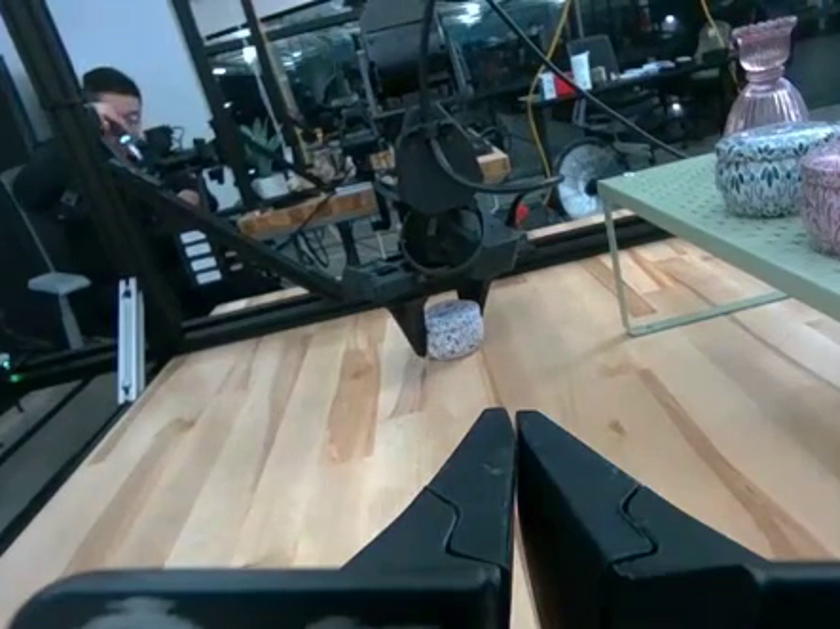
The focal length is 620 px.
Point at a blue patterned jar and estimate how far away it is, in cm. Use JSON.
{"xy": [761, 152], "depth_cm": 30.6}
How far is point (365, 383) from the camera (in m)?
0.571
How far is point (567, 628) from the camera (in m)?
0.074
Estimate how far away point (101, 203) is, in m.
0.686
